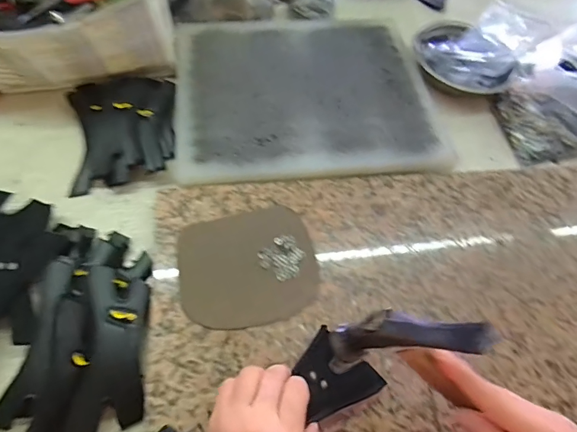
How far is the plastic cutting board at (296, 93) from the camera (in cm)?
57.4
